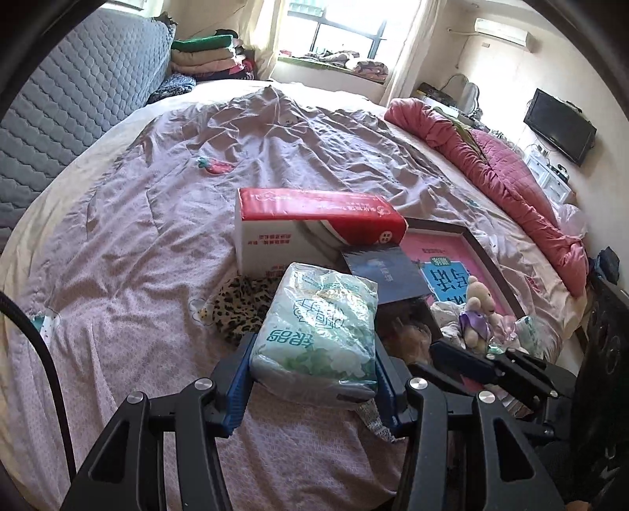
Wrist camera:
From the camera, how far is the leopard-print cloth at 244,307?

213 mm

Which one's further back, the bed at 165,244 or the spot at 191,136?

the spot at 191,136

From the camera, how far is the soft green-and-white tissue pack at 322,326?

102 mm

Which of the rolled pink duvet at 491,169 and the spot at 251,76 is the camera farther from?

the spot at 251,76

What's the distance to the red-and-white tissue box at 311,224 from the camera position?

214 mm

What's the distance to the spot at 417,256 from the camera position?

333 mm

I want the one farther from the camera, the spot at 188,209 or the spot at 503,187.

the spot at 503,187

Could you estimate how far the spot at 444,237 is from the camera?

390 mm

